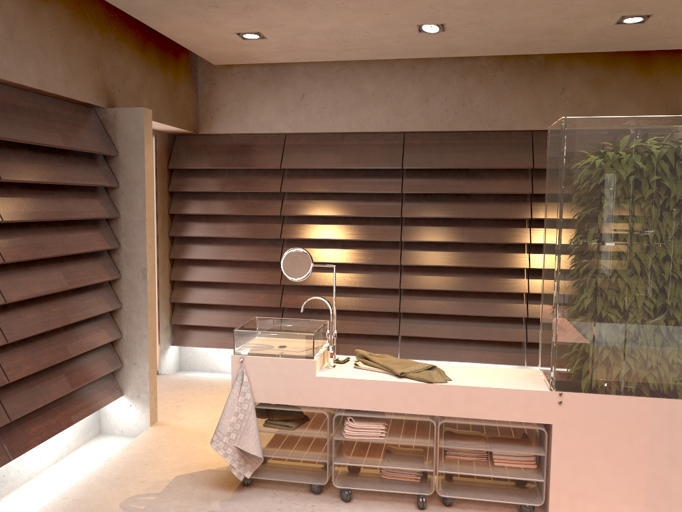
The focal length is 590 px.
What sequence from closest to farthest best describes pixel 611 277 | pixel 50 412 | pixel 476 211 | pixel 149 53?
pixel 611 277 < pixel 50 412 < pixel 149 53 < pixel 476 211

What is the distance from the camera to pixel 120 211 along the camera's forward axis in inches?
145

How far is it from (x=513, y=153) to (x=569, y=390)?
2349 millimetres

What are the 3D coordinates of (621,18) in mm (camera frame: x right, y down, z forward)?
(1606, -1358, 3379)

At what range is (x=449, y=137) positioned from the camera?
465 cm

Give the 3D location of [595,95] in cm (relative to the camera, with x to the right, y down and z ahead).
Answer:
(189, -119, 437)

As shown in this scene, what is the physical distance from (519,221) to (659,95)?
133 centimetres

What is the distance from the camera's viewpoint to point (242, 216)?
4971 millimetres

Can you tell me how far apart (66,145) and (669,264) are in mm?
2990

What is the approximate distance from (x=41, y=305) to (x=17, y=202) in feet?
1.84

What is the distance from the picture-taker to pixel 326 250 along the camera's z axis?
15.8 feet

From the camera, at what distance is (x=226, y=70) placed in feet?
16.0

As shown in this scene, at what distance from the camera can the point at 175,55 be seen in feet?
14.8

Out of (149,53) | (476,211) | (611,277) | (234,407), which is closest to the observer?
(611,277)

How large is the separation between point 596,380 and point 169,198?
145 inches

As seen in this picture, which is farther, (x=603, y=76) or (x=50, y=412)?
(x=603, y=76)

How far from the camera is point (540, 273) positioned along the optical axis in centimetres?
455

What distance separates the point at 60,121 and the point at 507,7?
8.23 feet

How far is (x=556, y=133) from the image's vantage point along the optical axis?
8.65 feet

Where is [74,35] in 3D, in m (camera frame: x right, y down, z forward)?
(-1.49, -1.24, 3.31)

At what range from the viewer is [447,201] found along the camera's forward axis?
15.2ft

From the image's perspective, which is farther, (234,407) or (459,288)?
(459,288)

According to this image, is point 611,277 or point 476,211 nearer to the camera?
point 611,277
